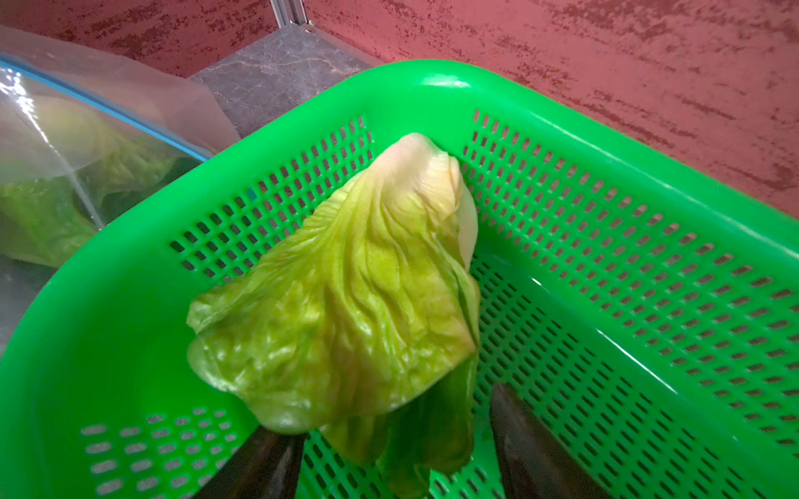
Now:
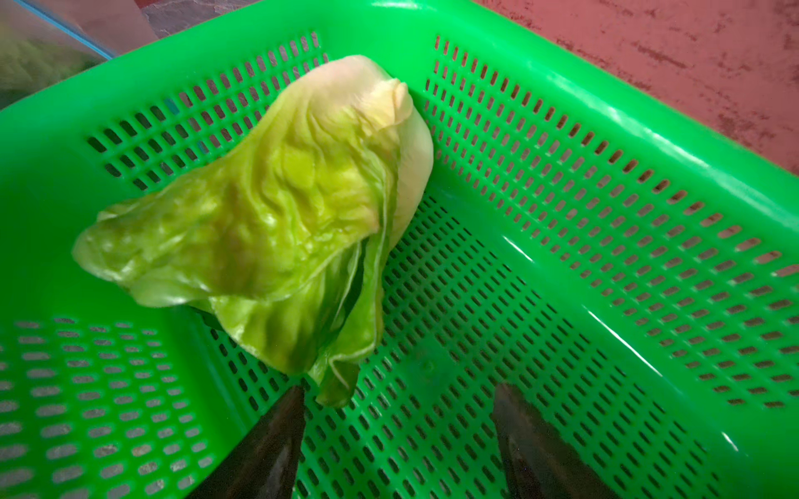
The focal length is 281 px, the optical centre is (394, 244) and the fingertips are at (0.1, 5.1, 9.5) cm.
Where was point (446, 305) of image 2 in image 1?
[500, 368]
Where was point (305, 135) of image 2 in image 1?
[381, 228]
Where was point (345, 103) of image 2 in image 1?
[409, 188]
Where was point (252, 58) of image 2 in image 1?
[308, 149]
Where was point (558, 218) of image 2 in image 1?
[597, 270]
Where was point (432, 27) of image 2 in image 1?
[471, 102]
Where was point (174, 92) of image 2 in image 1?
[242, 191]
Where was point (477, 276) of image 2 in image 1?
[527, 335]
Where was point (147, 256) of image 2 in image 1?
[257, 365]
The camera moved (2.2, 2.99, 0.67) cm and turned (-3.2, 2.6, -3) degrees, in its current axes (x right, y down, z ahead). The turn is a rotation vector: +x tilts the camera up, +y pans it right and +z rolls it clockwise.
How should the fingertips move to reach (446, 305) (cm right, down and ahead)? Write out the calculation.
Match in image 1: (500, 368)
Lens distortion: small, but non-square pixels can throw off triangulation
Estimated depth: about 17.7 cm
Right of the camera: about 3.3 cm
Down from the camera: about 3.6 cm
Offset = (right, down, depth) - fingertips = (3.3, 3.6, 17.7) - (0.1, 5.1, 9.5) = (3.2, -1.5, 8.2) cm
Between the fingers? no
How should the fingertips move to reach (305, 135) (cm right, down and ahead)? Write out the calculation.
Match in image 1: (381, 228)
Lens distortion: small, but non-square pixels can throw off triangulation
Estimated depth: about 10.7 cm
Right of the camera: about -3.4 cm
Down from the camera: about -3.9 cm
Offset = (right, down, depth) - fingertips = (-3.4, -3.9, 10.7) - (0.1, 5.1, 9.5) = (-3.5, -9.0, 1.2) cm
Between the fingers? no
